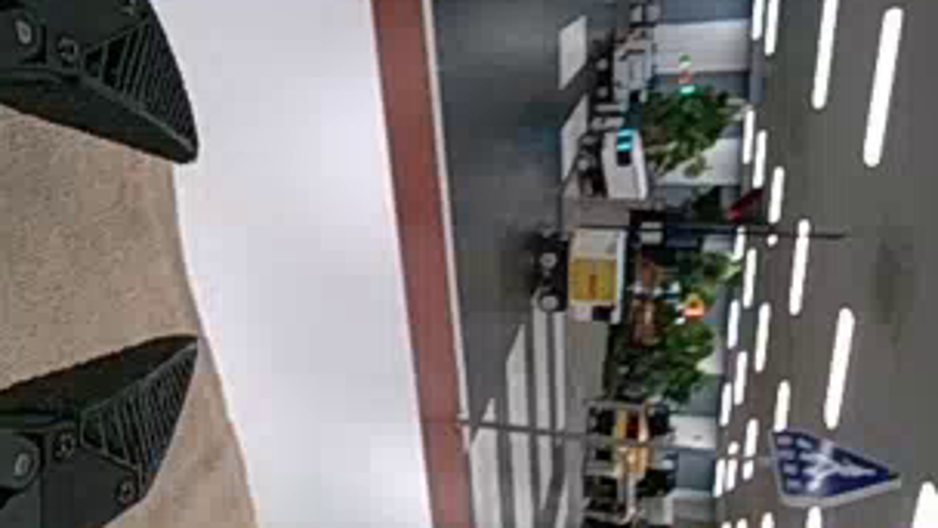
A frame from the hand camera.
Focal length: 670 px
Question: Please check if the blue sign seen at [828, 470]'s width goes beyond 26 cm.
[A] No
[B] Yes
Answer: B

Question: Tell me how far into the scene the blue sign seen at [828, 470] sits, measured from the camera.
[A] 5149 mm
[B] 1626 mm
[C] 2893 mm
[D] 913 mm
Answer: C

